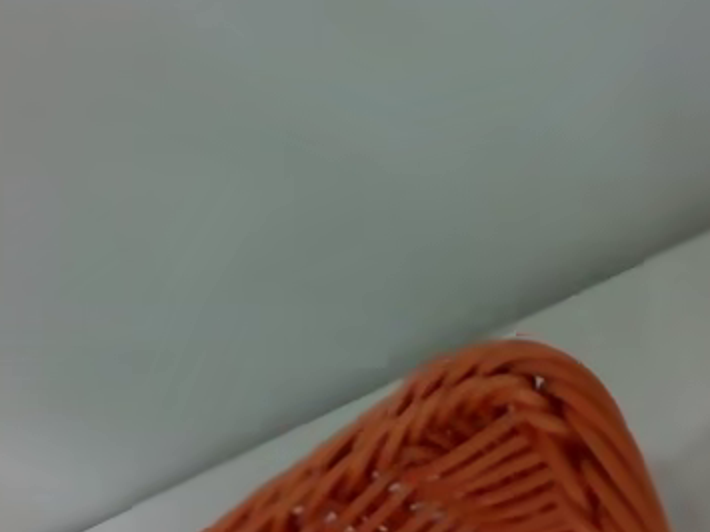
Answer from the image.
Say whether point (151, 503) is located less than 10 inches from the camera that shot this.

No

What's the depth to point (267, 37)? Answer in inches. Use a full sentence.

Point (267, 37) has a depth from the camera of 14.1 inches.

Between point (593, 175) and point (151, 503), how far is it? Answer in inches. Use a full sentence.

Point (593, 175) lies at a distance from point (151, 503) of about 13.4 inches.

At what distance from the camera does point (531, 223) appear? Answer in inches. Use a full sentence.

Point (531, 223) lies at roughly 16.8 inches from the camera.

